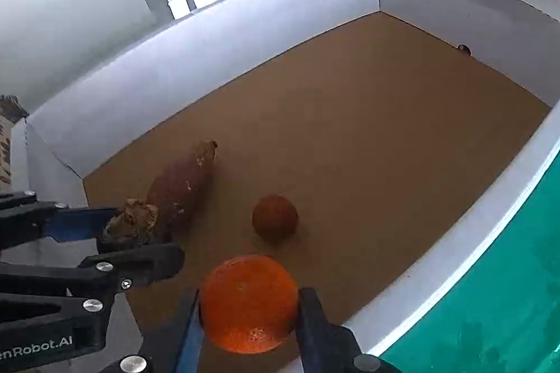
The span of the orange at column 249, row 296 from edge to edge is 3 cm.
